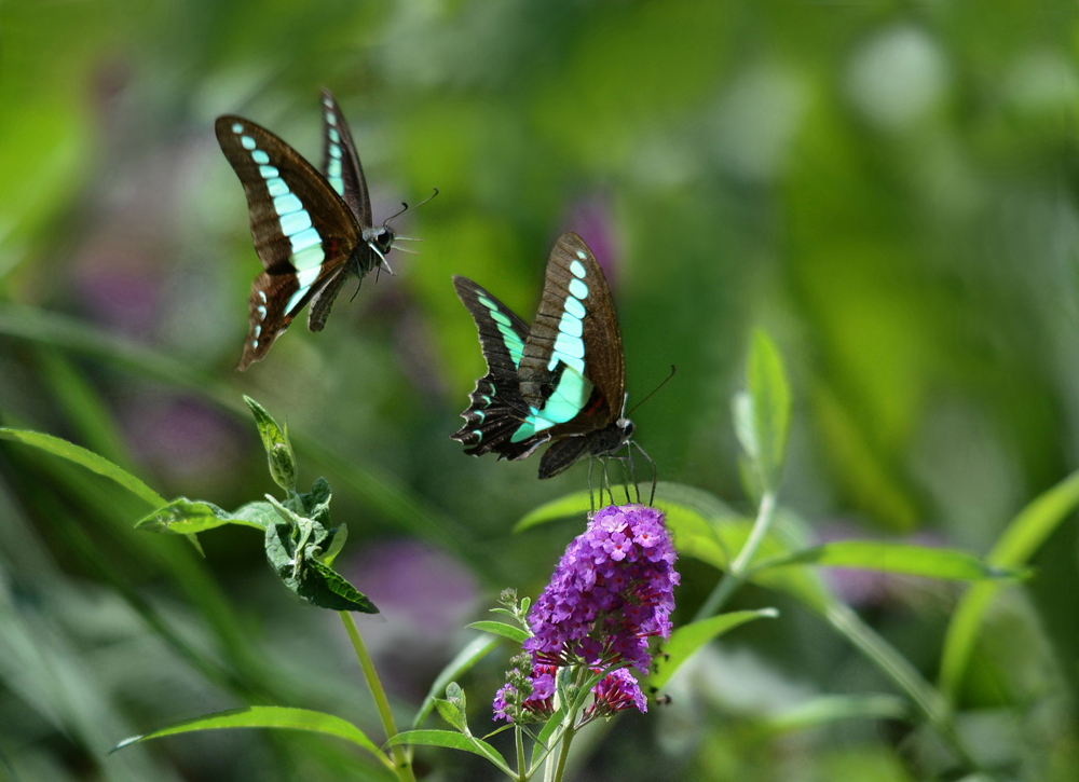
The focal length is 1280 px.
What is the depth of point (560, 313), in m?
0.25
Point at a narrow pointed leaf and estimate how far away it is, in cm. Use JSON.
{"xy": [268, 722], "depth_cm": 22.1}
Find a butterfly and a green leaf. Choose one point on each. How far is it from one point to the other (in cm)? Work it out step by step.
Butterfly: pixel (302, 223), depth ≈ 26.3 cm
Green leaf: pixel (706, 536), depth ≈ 27.0 cm
Difference in the image plane ≈ 10.6 cm
Depth difference = 27.0 - 26.3 = 0.7 cm
Straight-line distance = √(difference in the image plane² + depth difference²) = √(10.6² + 0.7²) = 10.6 cm
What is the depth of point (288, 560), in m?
0.20
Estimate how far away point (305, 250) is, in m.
0.26
